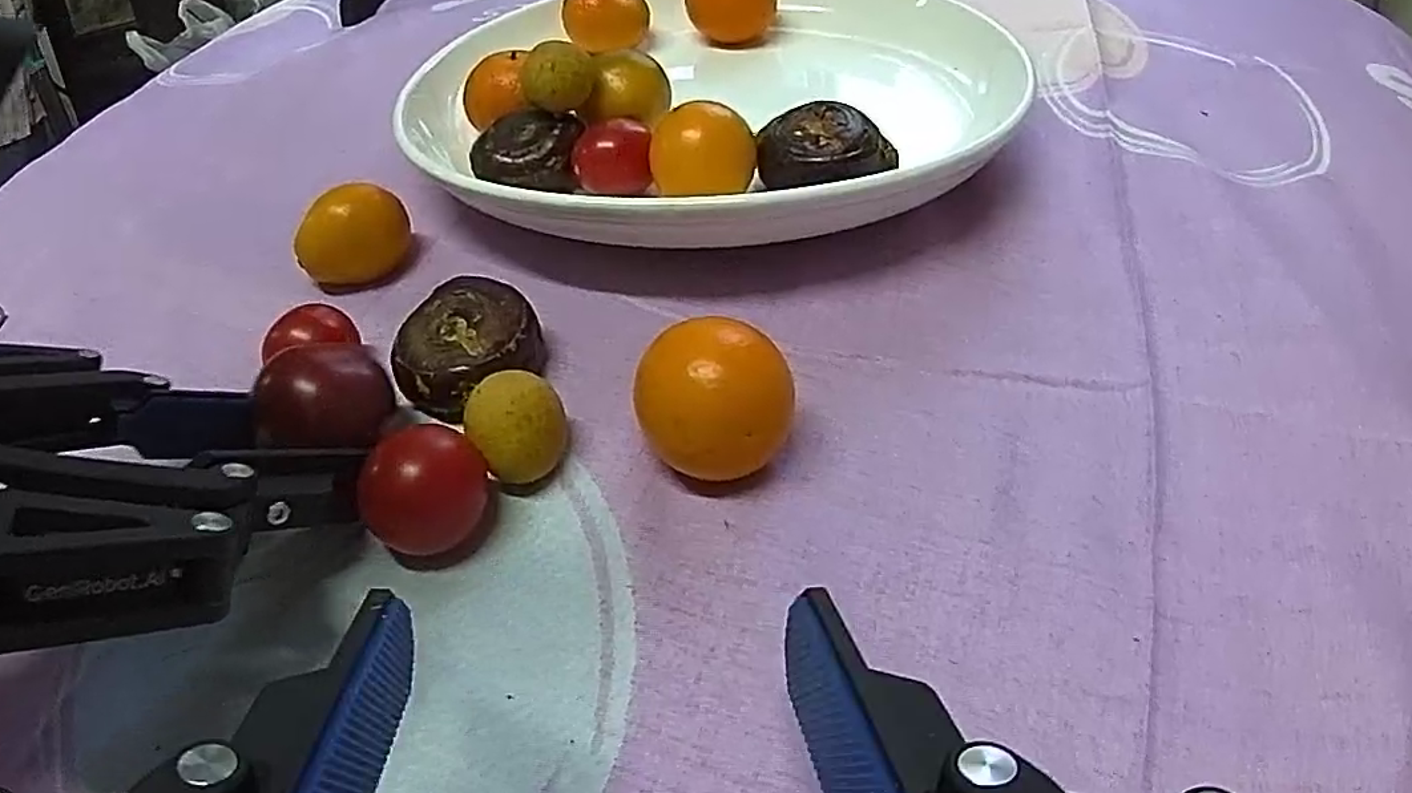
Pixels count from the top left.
[request] Would you say the orange fruit @ (711, 377) is wider than 9cm? Write 1 for yes and 0 for no.
[reply] 0
[request] How far should the red tomato @ (423, 480) move left/right, up/down and forward/back, in the camera's frame, to reach where the purple cloth @ (1235, 437) is? In centimetres, please. No need to be exact. Use signs: + is right and up and forward.
[reply] +21, +1, -1
[request] Toward the purple cloth @ (1235, 437): must the orange fruit @ (711, 377) shift left or right in the frame?
[reply] right
[request] is a 7cm opening between the fingers too small for the red tomato @ (423, 480)? Write 1 for yes and 0 for no.
[reply] 0
